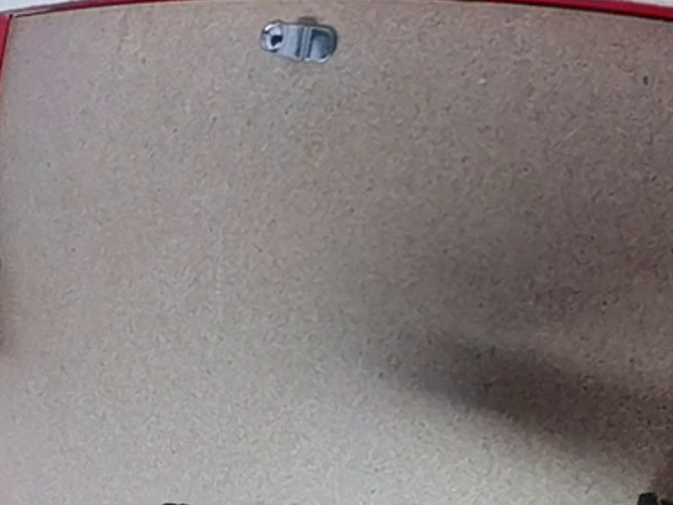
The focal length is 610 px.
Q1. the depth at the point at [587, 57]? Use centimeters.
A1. 10cm.

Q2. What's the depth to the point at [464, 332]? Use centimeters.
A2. 12cm.

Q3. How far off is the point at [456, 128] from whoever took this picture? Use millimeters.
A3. 114mm.

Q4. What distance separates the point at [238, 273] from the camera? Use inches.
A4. 6in.

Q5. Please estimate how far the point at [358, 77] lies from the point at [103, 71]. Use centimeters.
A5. 11cm.

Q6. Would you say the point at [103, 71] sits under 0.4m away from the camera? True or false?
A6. True.

